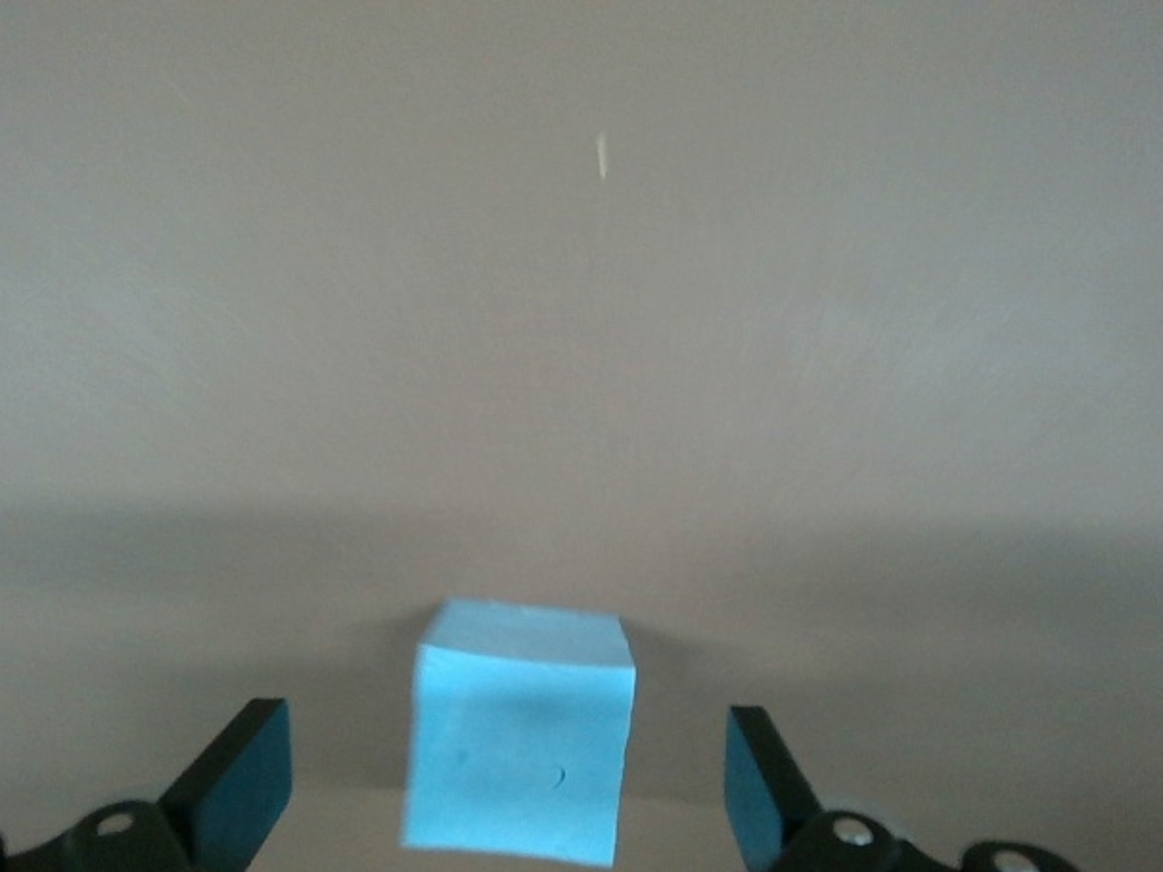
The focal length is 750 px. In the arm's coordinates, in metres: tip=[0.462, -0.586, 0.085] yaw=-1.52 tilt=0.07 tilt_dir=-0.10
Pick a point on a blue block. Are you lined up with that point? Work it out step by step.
Blue block: pixel (522, 736)
Going straight down, the gripper lands at: (513, 722)
Offset right in the picture ~ 0.003 m
Offset up in the picture ~ -0.003 m
Picture right, in the arm's axes = (cos(yaw), sin(yaw)) = (cos(-1.52), sin(-1.52)) = (0.051, -0.999)
Picture up, in the arm's axes = (-sin(yaw), cos(yaw)) = (0.999, 0.051)
Move = offset right * picture right + offset up * picture up = 0.003 * (0.051, -0.999) + (-0.003) * (0.999, 0.051) = (-0.003, -0.003) m
Target = tip + move = (0.462, -0.586) + (-0.003, -0.003) = (0.459, -0.589) m
Distance to move = sqrt((-0.003)**2 + (-0.003)**2) = 0.004 m
Lined up (within 0.02 m)? 0.004 < 0.02, so yes
